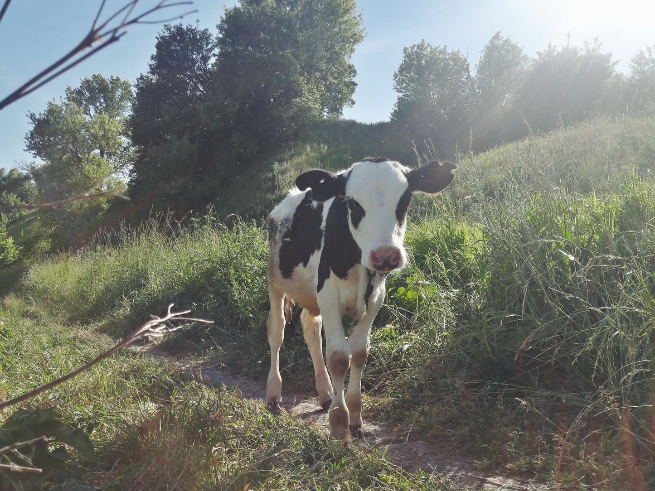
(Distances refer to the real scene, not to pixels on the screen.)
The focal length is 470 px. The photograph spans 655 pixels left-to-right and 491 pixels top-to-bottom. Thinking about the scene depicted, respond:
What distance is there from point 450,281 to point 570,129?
8235mm

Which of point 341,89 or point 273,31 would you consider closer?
point 273,31

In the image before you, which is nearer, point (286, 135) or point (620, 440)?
point (620, 440)

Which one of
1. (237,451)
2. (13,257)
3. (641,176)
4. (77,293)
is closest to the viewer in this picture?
(237,451)

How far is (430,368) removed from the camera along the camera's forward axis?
410 centimetres

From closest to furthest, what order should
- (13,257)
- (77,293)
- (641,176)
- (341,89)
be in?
(641,176) < (77,293) < (13,257) < (341,89)

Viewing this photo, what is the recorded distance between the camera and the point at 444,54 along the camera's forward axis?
124 ft

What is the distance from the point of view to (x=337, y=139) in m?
24.4

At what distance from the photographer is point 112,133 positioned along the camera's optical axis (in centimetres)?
3655

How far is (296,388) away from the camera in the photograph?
4769 millimetres

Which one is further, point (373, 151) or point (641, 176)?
point (373, 151)

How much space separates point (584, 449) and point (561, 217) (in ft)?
6.69

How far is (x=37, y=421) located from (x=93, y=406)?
0.97m

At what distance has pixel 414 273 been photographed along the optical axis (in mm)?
5086

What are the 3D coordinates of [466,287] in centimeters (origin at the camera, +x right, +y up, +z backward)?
(137, -42, -474)

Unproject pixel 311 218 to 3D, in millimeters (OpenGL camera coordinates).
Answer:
(-149, 251, -4406)

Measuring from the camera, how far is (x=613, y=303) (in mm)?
3281

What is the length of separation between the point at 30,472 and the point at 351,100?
38793 mm

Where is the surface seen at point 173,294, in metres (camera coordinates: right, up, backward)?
(-2.53, -0.80, -7.77)

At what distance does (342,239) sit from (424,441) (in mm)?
1555

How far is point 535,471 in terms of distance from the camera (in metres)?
2.77

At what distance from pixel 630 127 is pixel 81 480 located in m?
10.8

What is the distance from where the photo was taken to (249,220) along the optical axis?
1266cm
